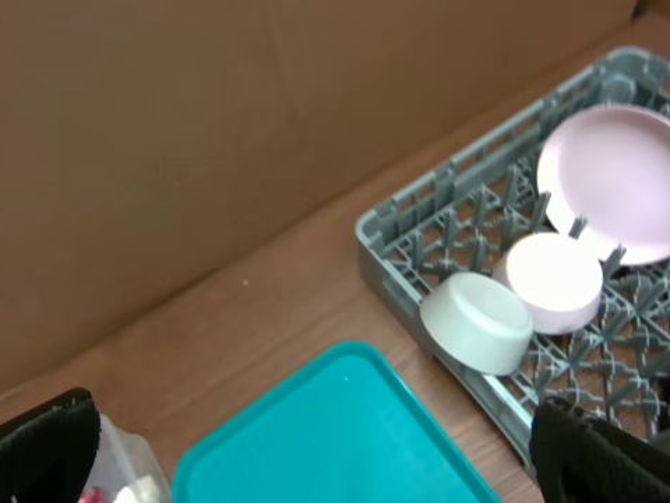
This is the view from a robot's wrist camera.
> At what distance from the camera does the spot at pixel <119, 186> appear?
about 50.6 centimeters
> Distance from the spot at pixel <201, 391> to the spot at pixel <231, 463>?
about 10.5 centimeters
> distance camera the spot at pixel <231, 463>
about 54.6 centimeters
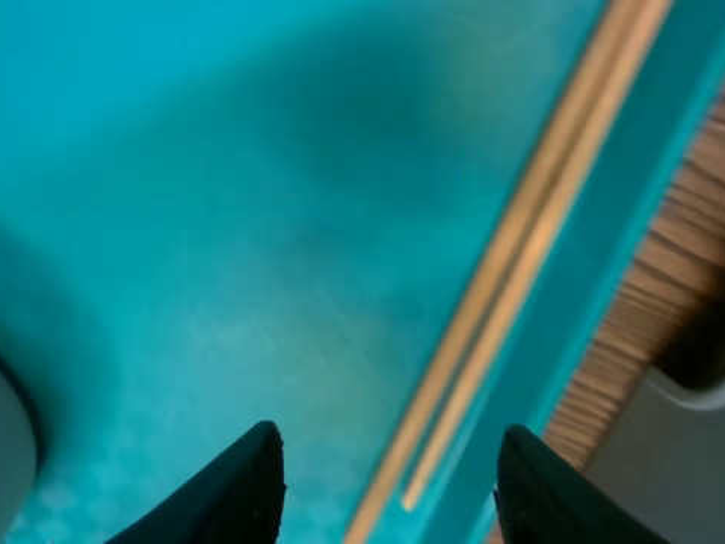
> At what distance from the camera does the spot at pixel <515, 309> appear?
about 15.0 centimeters
> Distance from the spot at pixel <456, 236> to the spot at pixel <481, 241>?
about 0.8 centimeters
> distance camera the spot at pixel <278, 129>
about 14.1 centimeters
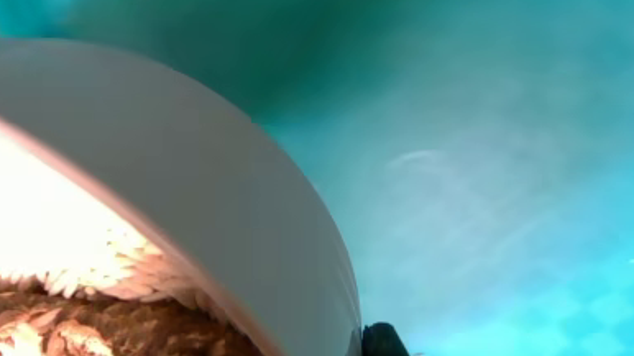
> At what distance from the camera does the spot at pixel <265, 20> appear?
about 15.4 centimeters
> Distance from the spot at pixel <439, 12> to the spot at pixel <518, 246>?
about 8.0 centimeters
> distance camera the spot at pixel <381, 315>
about 20.1 centimeters
